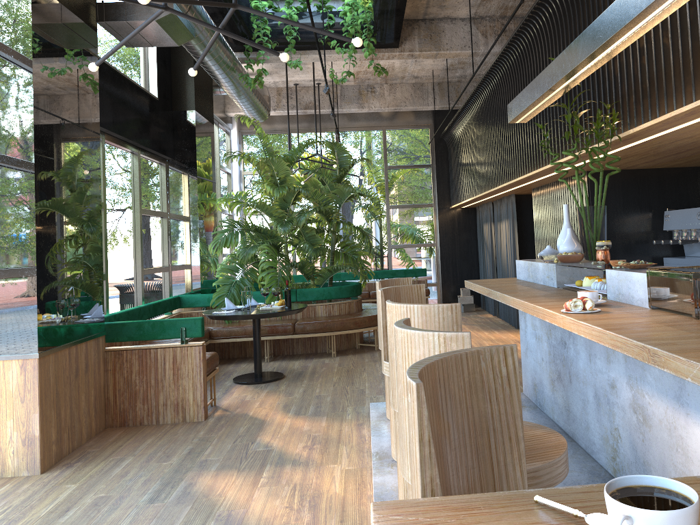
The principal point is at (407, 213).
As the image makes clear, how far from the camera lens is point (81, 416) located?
452cm

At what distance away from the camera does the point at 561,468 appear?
6.05ft

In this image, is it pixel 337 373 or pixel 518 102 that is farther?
pixel 337 373

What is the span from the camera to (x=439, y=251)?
12.4 meters

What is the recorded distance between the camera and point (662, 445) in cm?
256

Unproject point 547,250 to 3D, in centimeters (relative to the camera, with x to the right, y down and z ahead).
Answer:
(95, 25, 412)

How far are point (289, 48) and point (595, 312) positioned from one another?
616cm

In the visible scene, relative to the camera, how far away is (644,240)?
626 centimetres

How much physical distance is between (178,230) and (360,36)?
346 cm

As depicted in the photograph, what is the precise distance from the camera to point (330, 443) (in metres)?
4.25

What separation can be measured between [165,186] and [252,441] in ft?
14.9

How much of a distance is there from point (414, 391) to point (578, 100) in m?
4.26

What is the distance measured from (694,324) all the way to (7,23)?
14.7ft

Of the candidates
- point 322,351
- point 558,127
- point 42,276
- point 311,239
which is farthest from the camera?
point 311,239

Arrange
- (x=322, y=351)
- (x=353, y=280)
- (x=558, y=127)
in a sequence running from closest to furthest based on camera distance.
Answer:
(x=558, y=127) → (x=322, y=351) → (x=353, y=280)

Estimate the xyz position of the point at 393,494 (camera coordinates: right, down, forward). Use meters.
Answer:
(-0.07, 1.39, 3.00)

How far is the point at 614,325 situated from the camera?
220 centimetres

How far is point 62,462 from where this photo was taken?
4146mm

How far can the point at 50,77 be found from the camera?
14.1 ft

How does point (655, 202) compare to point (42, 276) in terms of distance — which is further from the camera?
point (655, 202)

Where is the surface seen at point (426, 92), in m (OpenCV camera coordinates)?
(0.36, -2.35, 11.73)

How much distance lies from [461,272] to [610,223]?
6201 mm
